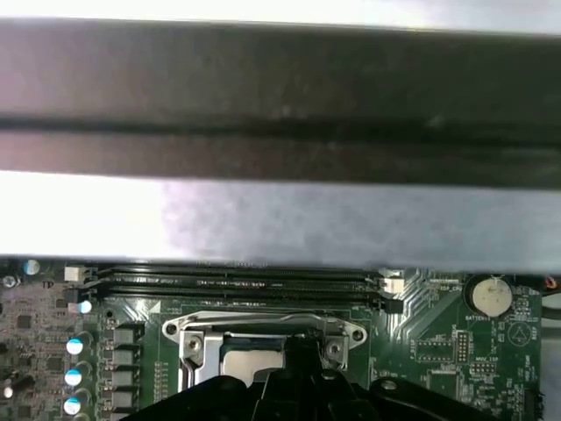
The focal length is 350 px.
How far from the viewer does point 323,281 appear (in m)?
0.175

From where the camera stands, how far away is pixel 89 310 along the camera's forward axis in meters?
0.170

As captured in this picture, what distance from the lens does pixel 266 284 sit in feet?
0.578

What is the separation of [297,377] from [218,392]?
0.97 inches

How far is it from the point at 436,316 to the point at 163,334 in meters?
0.141

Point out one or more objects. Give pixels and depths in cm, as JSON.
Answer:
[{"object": "cpu", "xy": [250, 361], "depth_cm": 16.9}]

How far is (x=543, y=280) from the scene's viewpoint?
0.543 ft

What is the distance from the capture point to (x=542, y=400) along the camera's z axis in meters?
0.177

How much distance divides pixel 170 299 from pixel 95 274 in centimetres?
3.8

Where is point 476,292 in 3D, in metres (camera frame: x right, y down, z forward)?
(0.100, 0.039, 0.174)

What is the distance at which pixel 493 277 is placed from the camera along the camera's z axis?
17.1 cm

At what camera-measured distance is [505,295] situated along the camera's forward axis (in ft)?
0.571

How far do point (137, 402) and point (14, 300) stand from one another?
0.082m

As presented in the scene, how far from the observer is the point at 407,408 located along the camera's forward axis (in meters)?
0.100

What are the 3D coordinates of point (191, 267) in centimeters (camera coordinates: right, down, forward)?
(-4.4, 2.6, 17.3)
